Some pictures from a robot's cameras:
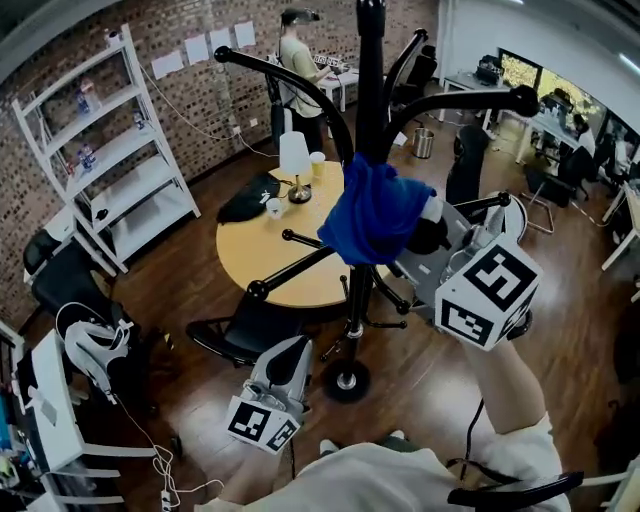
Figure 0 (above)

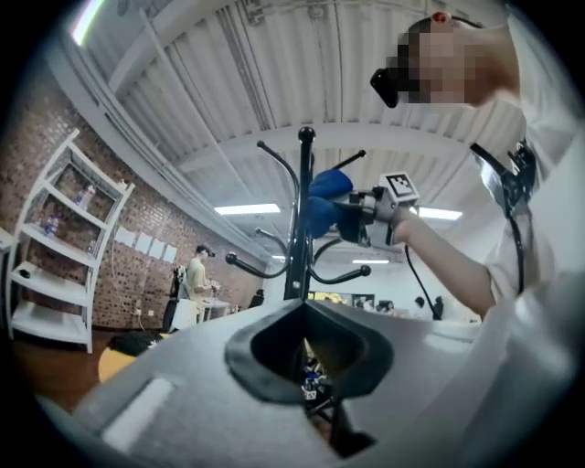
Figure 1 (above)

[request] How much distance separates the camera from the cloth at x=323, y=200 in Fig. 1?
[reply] About 0.23 metres.
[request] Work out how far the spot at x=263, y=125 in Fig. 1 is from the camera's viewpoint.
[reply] About 1.32 metres.
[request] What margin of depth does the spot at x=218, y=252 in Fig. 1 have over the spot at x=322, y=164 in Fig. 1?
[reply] About 1.40 metres.
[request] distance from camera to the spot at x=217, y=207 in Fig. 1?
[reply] About 2.03 metres.
